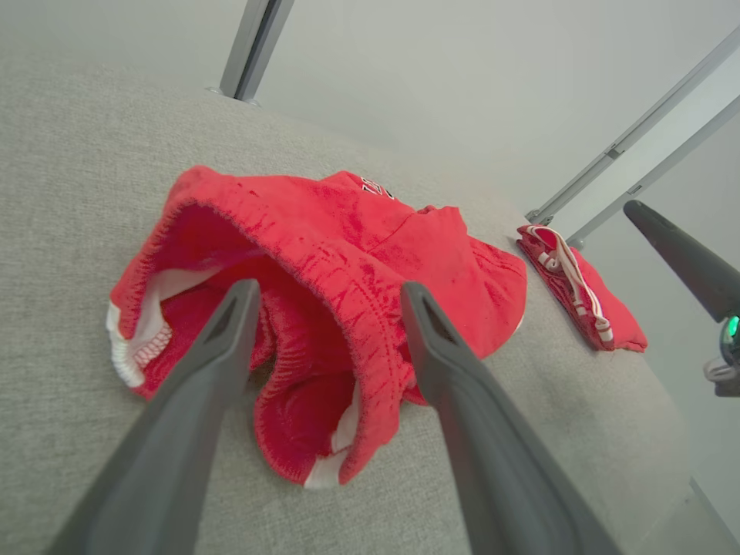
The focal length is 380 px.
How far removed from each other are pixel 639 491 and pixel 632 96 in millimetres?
1085

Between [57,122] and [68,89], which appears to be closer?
[57,122]

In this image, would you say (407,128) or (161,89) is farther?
(407,128)

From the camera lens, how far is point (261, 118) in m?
0.36

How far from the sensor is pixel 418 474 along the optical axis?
20.9 cm

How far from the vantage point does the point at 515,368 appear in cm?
31.4

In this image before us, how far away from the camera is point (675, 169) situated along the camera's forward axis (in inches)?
41.68

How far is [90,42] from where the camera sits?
497mm

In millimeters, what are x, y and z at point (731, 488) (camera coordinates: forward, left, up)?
(892, -829, -485)

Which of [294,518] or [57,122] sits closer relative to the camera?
[294,518]

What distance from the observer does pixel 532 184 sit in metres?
1.20

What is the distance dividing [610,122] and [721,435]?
0.84m

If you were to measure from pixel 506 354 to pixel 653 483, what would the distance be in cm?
18.3

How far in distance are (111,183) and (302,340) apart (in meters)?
0.16

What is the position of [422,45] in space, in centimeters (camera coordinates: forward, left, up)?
(70.8, -9.9, 44.1)

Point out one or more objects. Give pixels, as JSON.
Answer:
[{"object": "garment", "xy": [343, 254]}, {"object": "elastic waistband", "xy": [327, 307]}]

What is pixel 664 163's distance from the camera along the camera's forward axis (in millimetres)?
1076

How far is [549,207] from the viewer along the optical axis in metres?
1.31
